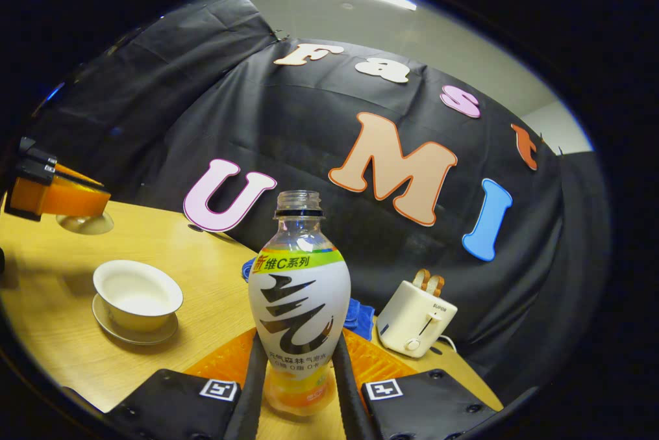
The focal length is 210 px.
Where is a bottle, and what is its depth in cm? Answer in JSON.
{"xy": [299, 278], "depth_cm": 9.7}
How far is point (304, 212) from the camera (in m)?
0.112
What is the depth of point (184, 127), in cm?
68.8
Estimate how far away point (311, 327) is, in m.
0.097
